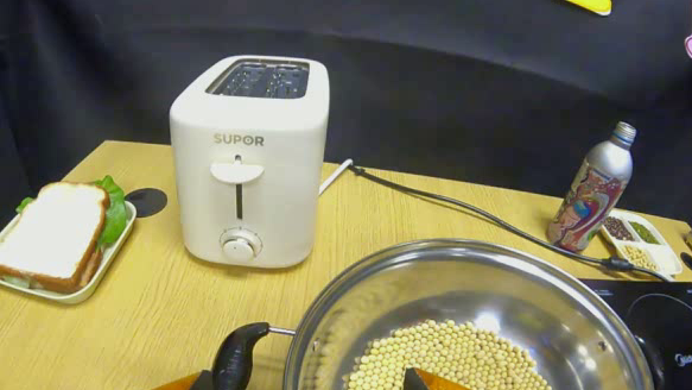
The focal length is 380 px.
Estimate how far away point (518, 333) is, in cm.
26.8
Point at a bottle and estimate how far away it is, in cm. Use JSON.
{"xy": [604, 174], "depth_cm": 32.3}
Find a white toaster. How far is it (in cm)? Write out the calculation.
Location: (252, 108)
Endpoints: (174, 157), (322, 164)
Span in pixels = sqrt((322 - 174)**2 + (164 - 157)**2) = 148 px
Real span ~ 10.8 cm
Depth = focal length * real span / span in pixels = 380 * 10.8 / 148 = 27.7 cm
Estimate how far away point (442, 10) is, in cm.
44.2
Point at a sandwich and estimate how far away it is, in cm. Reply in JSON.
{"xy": [71, 221], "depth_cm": 28.7}
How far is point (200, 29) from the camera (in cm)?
44.7
